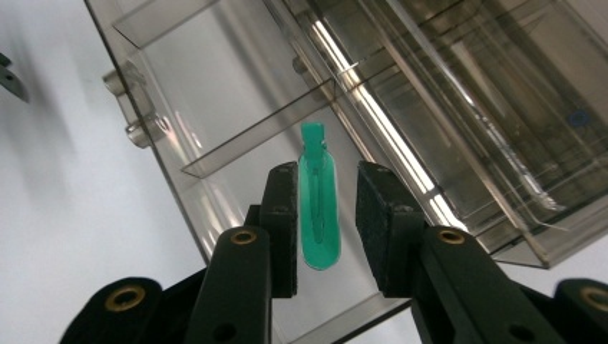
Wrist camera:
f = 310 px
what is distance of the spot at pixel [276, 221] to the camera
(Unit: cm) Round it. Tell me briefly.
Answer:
About 8 centimeters from the camera.
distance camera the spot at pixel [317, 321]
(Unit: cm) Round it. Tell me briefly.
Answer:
Approximately 17 centimeters.
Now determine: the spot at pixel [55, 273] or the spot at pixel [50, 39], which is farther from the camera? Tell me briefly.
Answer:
Farther: the spot at pixel [50, 39]
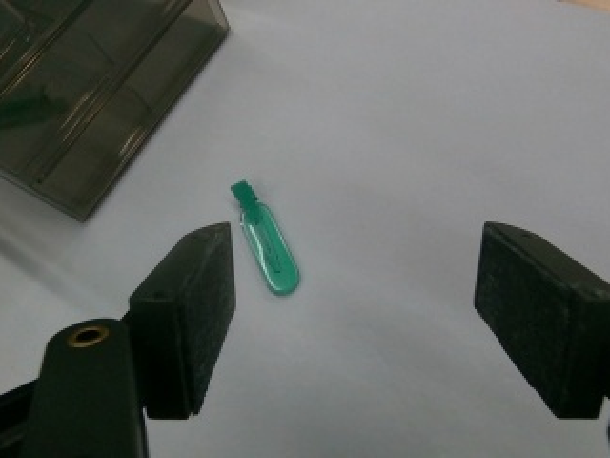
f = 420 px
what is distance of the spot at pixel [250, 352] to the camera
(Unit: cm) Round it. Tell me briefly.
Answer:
About 17 centimeters from the camera.
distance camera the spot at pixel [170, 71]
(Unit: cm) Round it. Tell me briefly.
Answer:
Approximately 21 centimeters.
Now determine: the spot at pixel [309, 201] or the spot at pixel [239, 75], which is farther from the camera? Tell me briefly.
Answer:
Farther: the spot at pixel [239, 75]
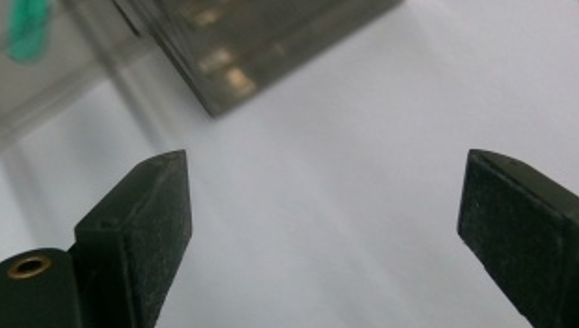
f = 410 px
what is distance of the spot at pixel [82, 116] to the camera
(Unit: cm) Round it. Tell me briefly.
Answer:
About 22 centimeters from the camera.
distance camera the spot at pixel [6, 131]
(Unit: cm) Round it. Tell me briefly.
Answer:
Approximately 14 centimeters.
